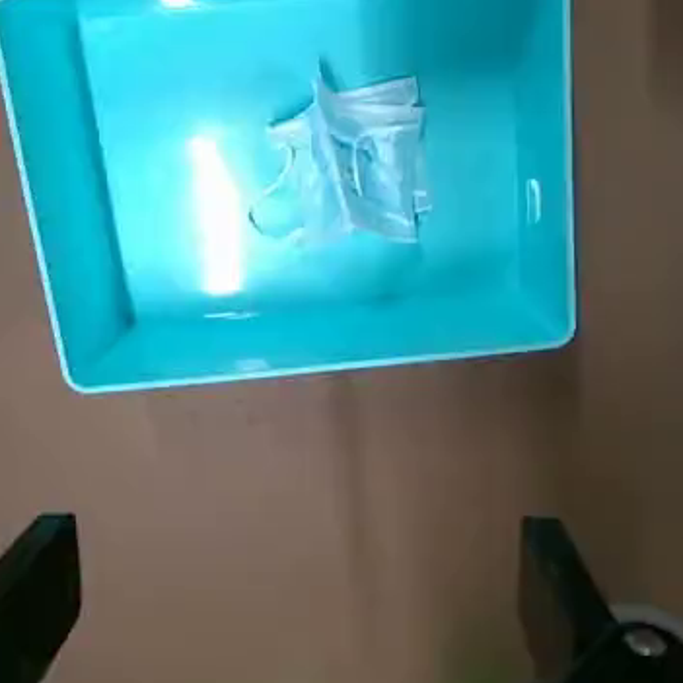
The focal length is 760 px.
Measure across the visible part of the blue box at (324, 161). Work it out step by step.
True span ~ 32.7 cm
Opposite edges: (23, 192), (569, 137)
Span in pixels = sqrt((569 - 23)**2 + (192 - 137)**2) = 549 px
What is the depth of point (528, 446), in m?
0.598
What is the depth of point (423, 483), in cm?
60.6
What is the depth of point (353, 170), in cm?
53.1
